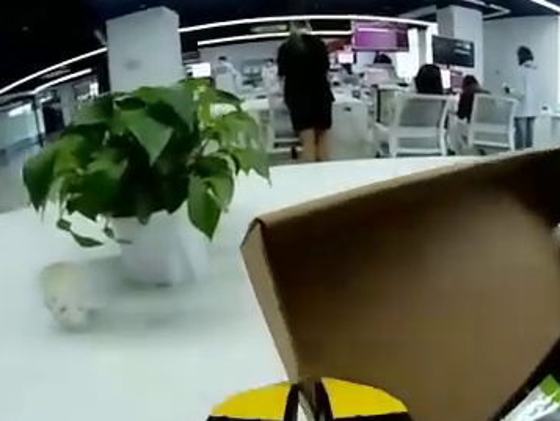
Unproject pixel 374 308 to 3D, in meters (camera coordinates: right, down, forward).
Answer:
(0.044, 0.046, 0.148)

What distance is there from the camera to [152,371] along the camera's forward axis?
1.068ft

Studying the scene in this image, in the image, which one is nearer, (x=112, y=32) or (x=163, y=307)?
(x=163, y=307)

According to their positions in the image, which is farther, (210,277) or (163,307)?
(210,277)

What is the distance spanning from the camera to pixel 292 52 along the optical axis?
250.5 cm

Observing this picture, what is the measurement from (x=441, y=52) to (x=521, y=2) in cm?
325.1

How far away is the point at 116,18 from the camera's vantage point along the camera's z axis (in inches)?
171.39

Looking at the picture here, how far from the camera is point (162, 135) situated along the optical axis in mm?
320

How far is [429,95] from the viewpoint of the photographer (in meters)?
2.246

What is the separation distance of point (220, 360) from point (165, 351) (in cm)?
7.3

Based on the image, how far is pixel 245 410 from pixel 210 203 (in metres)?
0.302

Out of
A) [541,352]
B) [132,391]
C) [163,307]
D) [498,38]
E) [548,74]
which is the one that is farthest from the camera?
[498,38]

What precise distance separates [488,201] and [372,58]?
379.3 cm

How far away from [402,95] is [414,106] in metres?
0.141

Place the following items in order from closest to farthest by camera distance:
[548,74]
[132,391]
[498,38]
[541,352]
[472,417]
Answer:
[472,417] → [541,352] → [132,391] → [548,74] → [498,38]

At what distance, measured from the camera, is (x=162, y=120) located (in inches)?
13.64

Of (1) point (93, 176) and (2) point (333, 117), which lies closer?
(1) point (93, 176)

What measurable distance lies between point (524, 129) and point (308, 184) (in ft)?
11.458

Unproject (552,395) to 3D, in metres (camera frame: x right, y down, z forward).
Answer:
(0.214, 0.143, 0.164)

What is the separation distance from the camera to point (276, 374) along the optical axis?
31.4 centimetres

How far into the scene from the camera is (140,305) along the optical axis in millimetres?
442

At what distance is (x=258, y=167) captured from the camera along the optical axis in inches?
20.53

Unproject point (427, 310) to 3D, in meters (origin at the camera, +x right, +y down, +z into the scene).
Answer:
(0.077, 0.052, 0.156)
